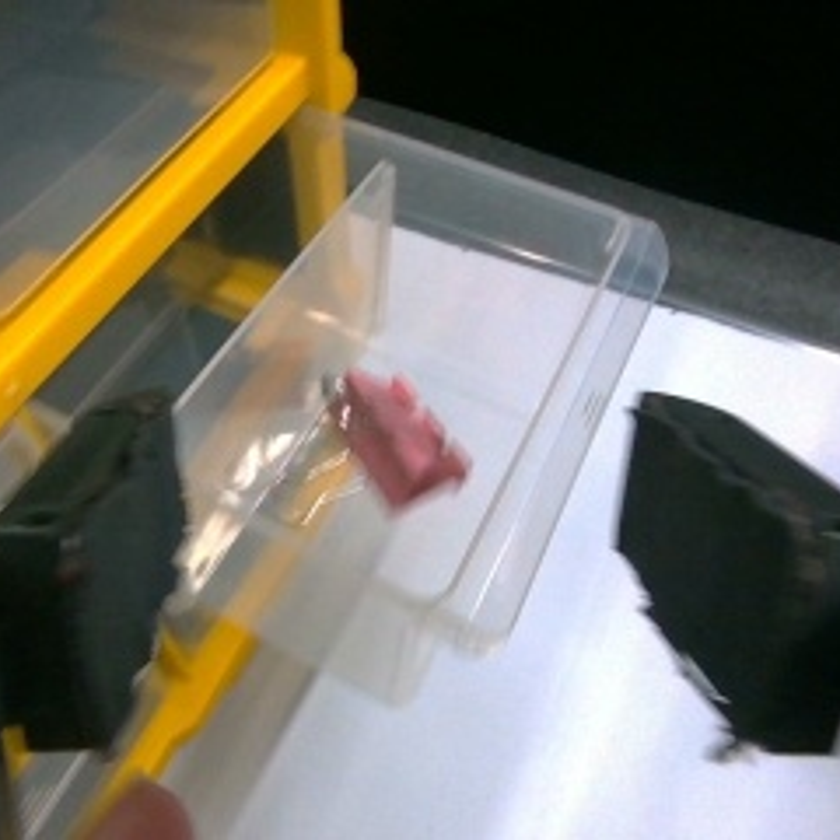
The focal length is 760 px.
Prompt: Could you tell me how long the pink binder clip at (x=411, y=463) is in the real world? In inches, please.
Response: 1.7 inches

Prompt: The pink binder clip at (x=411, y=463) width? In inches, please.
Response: 1.0 inches

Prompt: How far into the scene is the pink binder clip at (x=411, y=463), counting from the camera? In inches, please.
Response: 9.0 inches

